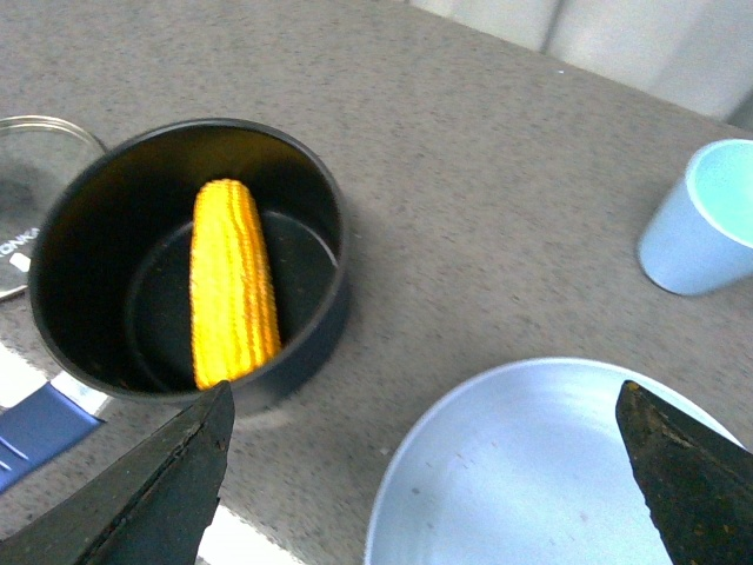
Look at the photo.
A card covers exactly one half of the image, right or left. Which half must it be if the corn is hidden?
left
For a narrow frame that holds only half the photo, left or right, which half should go in so the corn is excluded?
right
